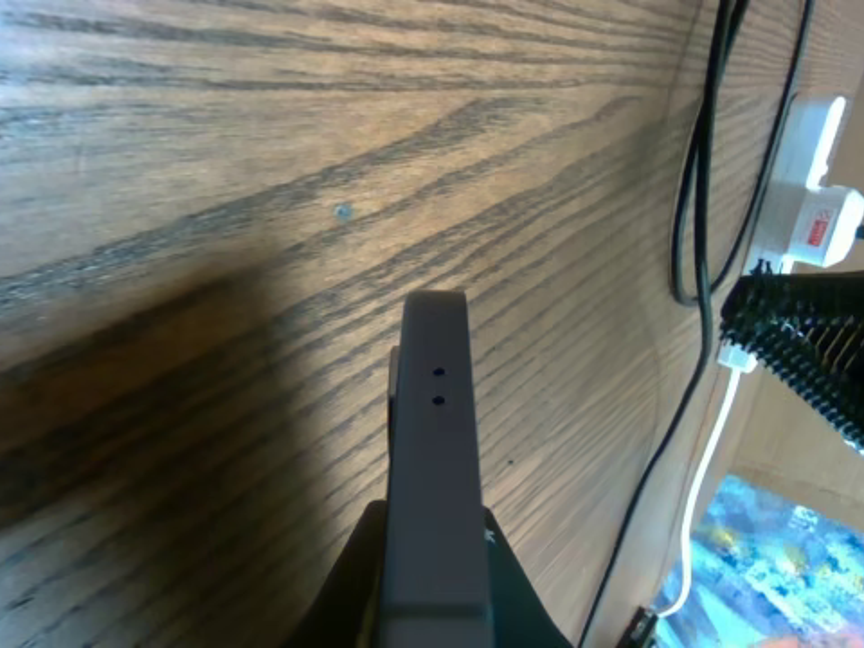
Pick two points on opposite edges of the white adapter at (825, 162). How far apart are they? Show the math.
True size ≈ 11.2 cm
Edge pixels: (797, 261), (843, 100)
Size in pixels = √((843 - 797)² + (261 - 100)²) = 167 px
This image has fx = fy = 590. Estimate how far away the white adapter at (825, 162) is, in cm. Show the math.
Depth = focal length × true size / size in pixels = 590 × 11.2 / 167 = 39.6 cm
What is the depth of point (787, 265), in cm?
42.2
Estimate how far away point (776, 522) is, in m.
0.923
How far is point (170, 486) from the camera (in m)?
0.093
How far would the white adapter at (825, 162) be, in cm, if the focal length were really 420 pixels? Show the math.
Depth = focal length × true size / size in pixels = 420 × 11.2 / 167 = 28.2 cm
